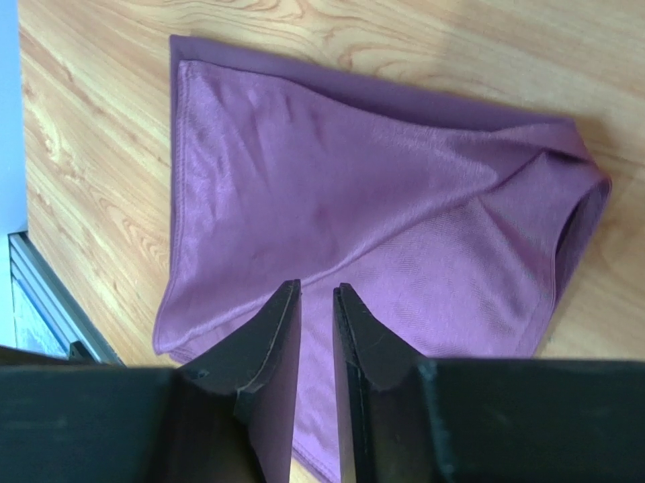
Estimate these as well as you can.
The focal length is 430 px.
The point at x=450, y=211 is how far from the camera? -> Estimated at 7in.
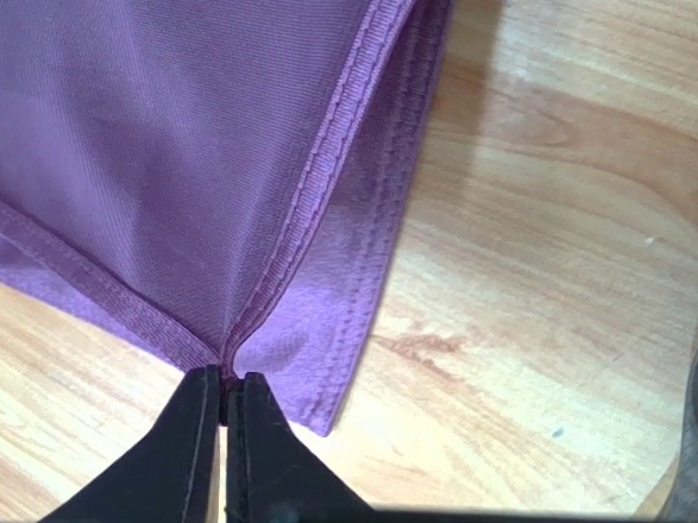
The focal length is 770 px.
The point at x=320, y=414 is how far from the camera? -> Estimated at 9in.
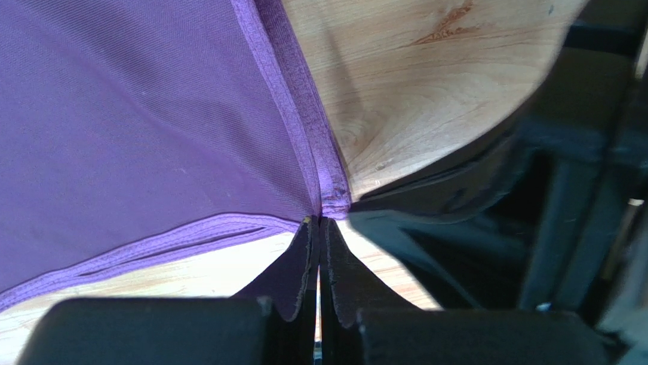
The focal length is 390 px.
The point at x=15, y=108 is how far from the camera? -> Estimated at 6in.
